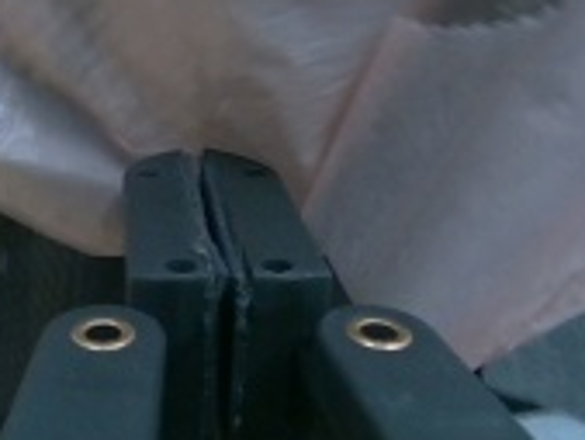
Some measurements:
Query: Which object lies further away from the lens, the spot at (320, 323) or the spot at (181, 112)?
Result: the spot at (181, 112)
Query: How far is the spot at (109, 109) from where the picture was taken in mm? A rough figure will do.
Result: about 128 millimeters
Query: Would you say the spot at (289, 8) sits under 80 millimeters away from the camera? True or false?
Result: false
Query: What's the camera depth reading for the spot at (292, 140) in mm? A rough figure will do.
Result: about 127 millimeters
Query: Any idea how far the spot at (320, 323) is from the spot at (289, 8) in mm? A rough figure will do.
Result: about 64 millimeters
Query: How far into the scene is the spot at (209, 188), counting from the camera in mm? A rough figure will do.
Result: about 110 millimeters
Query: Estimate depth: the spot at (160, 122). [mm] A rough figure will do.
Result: about 129 millimeters
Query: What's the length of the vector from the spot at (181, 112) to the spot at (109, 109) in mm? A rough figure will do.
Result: about 13 millimeters
